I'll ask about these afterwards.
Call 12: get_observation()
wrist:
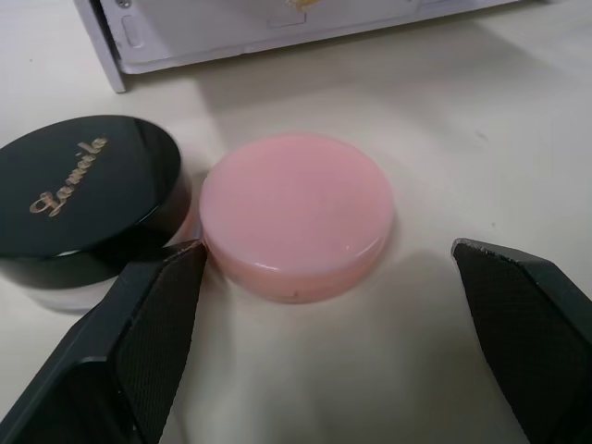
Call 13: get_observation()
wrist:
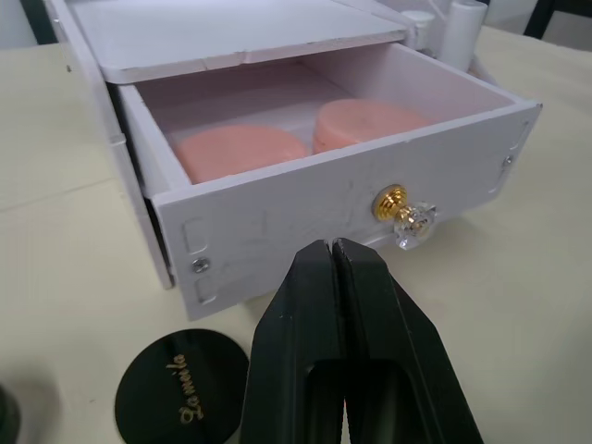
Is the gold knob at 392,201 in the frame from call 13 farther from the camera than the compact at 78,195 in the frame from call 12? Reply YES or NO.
YES
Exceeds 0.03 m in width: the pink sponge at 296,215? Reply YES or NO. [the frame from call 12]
YES
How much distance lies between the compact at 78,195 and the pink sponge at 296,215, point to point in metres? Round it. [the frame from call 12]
0.05
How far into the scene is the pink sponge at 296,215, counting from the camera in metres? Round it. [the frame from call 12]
0.09
